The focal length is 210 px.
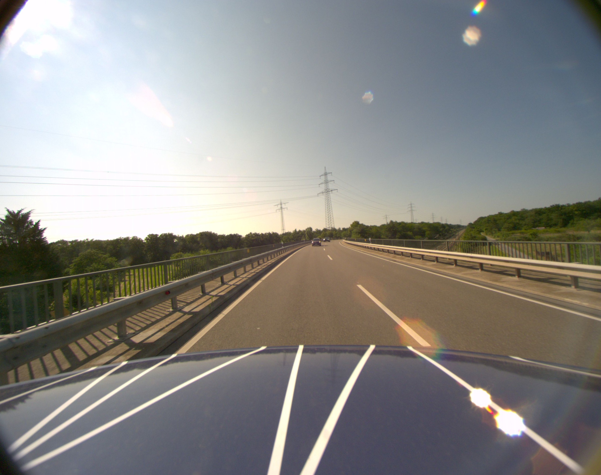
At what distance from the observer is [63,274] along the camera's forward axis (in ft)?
77.9

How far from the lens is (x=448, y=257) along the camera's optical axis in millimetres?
8962

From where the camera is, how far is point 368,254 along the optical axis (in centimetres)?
1891

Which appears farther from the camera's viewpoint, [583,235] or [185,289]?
[583,235]

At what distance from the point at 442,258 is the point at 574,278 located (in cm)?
462

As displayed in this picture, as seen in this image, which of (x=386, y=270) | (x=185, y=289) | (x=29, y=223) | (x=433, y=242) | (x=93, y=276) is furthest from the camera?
(x=93, y=276)

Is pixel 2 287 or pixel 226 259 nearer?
pixel 226 259

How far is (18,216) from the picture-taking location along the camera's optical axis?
22.5 meters

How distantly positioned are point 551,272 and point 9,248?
40.3m

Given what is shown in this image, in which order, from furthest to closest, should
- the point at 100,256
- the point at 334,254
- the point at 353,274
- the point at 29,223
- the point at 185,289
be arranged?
the point at 100,256
the point at 29,223
the point at 334,254
the point at 353,274
the point at 185,289

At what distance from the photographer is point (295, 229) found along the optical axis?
66273mm

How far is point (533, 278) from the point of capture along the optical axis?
650 centimetres

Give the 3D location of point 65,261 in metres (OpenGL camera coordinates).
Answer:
(-27.32, -2.44, -24.42)

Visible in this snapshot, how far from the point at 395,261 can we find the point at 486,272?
5467mm

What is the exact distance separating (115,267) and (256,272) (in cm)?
8318

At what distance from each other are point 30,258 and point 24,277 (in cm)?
213

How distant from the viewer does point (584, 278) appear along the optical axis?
4.55 metres

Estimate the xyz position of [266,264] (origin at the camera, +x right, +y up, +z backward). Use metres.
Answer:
(-2.31, -1.59, -13.85)

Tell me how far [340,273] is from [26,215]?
3432cm

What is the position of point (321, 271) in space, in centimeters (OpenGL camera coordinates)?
(97, -155, -1035)

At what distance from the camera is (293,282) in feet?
26.2

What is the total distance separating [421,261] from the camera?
11.6 m

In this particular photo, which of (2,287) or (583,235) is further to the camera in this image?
(583,235)
